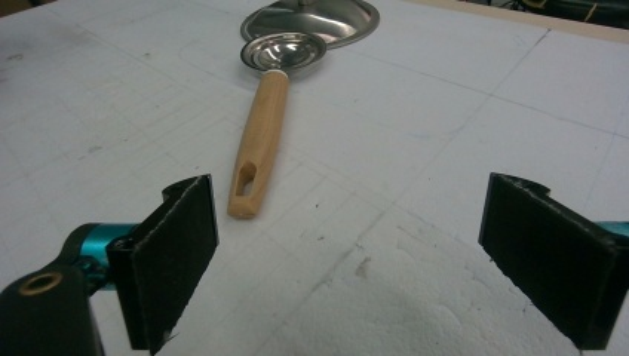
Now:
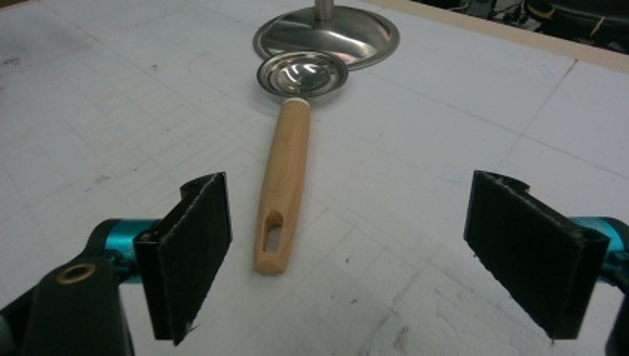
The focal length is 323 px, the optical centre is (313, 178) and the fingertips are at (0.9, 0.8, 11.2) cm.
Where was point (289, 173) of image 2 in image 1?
[264, 131]
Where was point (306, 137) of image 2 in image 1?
[282, 102]
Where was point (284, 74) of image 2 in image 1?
[266, 54]
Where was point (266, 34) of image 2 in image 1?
[252, 22]
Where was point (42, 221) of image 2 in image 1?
[38, 186]
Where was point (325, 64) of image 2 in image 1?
[307, 43]
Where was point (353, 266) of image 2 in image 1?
[322, 210]
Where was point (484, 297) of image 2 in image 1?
[444, 231]
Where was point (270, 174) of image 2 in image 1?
[247, 133]
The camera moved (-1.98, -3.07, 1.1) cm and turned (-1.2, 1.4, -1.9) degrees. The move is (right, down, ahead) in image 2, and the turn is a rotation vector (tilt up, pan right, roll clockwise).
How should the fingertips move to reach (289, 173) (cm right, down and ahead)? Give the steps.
Match in image 1: (264, 131)
Lens distortion: small
With the camera's turn undone = (264, 131) rotated by (1.2, -1.4, 1.9) degrees = (257, 122)
Disparity in y = 122 - 173 = -51 px
Pixels from centre = 122 - 178 = -56 px
Depth = (focal length · move down - pixels from centre · move ahead) / disparity = (323 · (-3.07) - (-56) · 1.1) / (-51) = (-991.61 - (-61.6)) / (-51) = -930.01 / (-51) = 18.2 cm
Right of the camera = (x - centre x) · depth / focal length = (289 - 313) · 18.2 / 323 = -1.4 cm
Down from the camera = (y - centre y) · depth / focal length = (173 - 178) · 18.2 / 323 = -0.3 cm
Offset = (right, down, depth) - fingertips = (-1.4, -0.3, 18.2) - (0.9, 0.8, 11.2) = (-2.3, -1.1, 7.0) cm
Would the fingertips close on that exact spot? no
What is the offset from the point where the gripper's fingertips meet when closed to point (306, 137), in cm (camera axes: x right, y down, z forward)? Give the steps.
Match in image 1: (282, 102)
Lens distortion: small
With the camera's turn undone = (282, 102) rotated by (1.2, -1.4, 1.9) degrees = (277, 93)
Disparity in y = 93 - 137 = -44 px
Pixels from centre = 93 - 178 = -85 px
Depth = (focal length · move down - pixels from centre · move ahead) / disparity = (323 · (-3.07) - (-85) · 1.1) / (-44) = (-991.61 - (-93.5)) / (-44) = -898.11 / (-44) = 20.4 cm
Right of the camera = (x - centre x) · depth / focal length = (306 - 313) · 20.4 / 323 = -0.4 cm
Down from the camera = (y - centre y) · depth / focal length = (137 - 178) · 20.4 / 323 = -2.6 cm
Offset = (right, down, depth) - fingertips = (-0.4, -2.6, 20.4) - (0.9, 0.8, 11.2) = (-1.3, -3.4, 9.2) cm
Would the fingertips close on that exact spot? no
